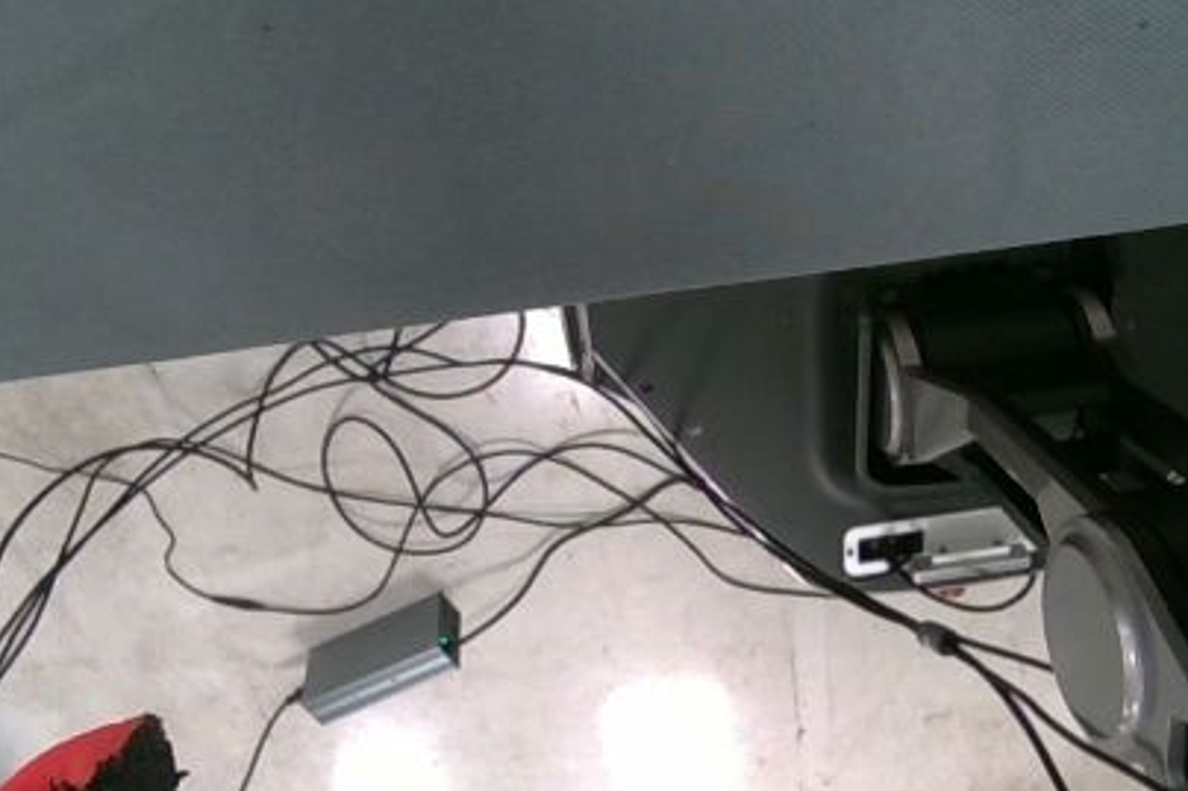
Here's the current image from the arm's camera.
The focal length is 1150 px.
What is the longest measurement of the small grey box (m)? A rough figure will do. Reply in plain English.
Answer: About 0.2 m.
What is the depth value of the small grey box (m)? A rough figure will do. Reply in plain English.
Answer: I'd say 1.4 m.
